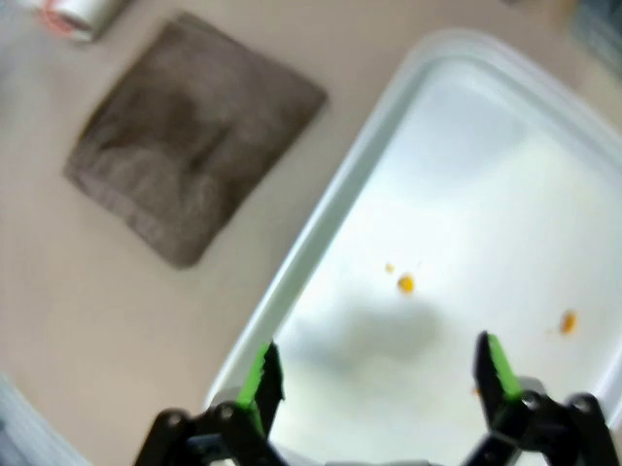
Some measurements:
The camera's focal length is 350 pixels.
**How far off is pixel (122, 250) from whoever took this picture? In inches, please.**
Around 9.7 in.

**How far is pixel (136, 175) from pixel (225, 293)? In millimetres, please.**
Roughly 108 mm.

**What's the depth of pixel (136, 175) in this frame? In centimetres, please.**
Looks like 23.4 cm.

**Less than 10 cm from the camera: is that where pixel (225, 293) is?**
No.

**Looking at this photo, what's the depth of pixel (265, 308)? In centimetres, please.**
Depth: 20.8 cm.

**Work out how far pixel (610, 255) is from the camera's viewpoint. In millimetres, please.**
It's about 207 mm away.

